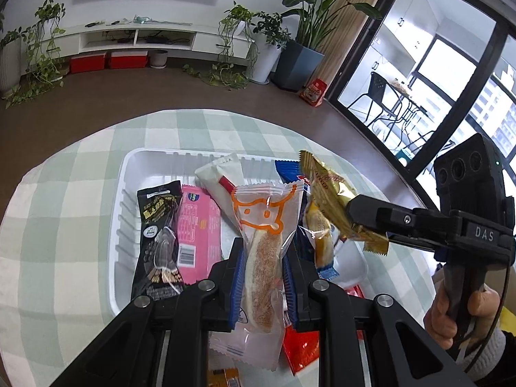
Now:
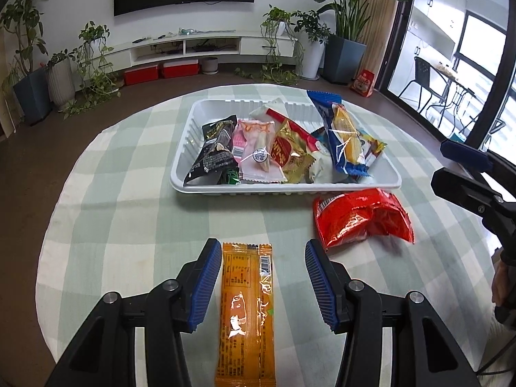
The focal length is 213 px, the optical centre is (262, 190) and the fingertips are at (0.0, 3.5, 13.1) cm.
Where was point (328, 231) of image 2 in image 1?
[295, 356]
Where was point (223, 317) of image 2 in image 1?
out of view
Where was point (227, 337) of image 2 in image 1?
out of view
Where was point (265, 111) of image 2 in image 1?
[217, 178]
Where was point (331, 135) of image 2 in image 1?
[301, 233]
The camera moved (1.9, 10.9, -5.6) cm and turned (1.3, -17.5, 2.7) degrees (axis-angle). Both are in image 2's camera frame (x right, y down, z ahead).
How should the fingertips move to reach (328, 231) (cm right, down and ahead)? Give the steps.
Same point in image 1: (295, 356)
Lens distortion: too large to triangulate
Estimated depth ~ 17.7 cm
Right of the camera ~ 5.7 cm
Down from the camera ~ 3.6 cm
From the fingertips = (right, down, depth) - fingertips = (5.7, 3.6, 17.7) - (0.0, 3.5, 13.1) = (5.7, 0.1, 4.6) cm
Between the fingers? no
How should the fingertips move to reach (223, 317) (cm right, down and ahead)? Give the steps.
Same point in image 1: out of view, so can't triangulate
Estimated depth ~ 13.7 cm
Right of the camera ~ -3.0 cm
Down from the camera ~ 9.5 cm
From the fingertips = (right, down, depth) - fingertips = (-3.0, 9.5, 13.7) - (0.0, 3.5, 13.1) = (-3.0, 6.0, 0.6) cm
Between the fingers? no
